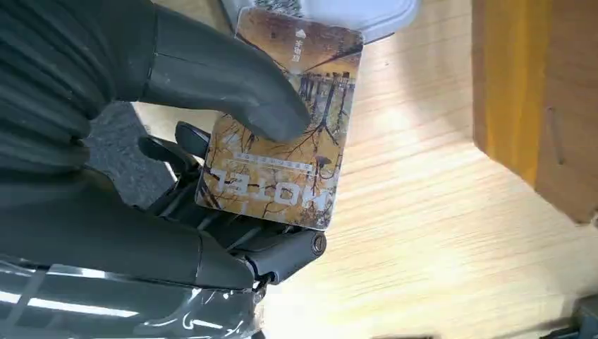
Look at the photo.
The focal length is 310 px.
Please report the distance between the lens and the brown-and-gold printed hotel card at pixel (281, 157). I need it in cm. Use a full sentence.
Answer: The brown-and-gold printed hotel card at pixel (281, 157) sits 12.4 cm from the camera.
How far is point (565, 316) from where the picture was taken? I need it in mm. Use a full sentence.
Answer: In this image, the depth of point (565, 316) is roughly 324 mm.
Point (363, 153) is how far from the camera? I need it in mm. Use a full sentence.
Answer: Point (363, 153) sits 209 mm from the camera.
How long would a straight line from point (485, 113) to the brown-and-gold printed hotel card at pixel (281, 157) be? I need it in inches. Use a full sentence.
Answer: Point (485, 113) and the brown-and-gold printed hotel card at pixel (281, 157) are 5.6 in apart.
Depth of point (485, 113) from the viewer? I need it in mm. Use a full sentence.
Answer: Measured from the camera, point (485, 113) is 189 mm away.
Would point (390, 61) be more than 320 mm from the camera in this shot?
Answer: No.
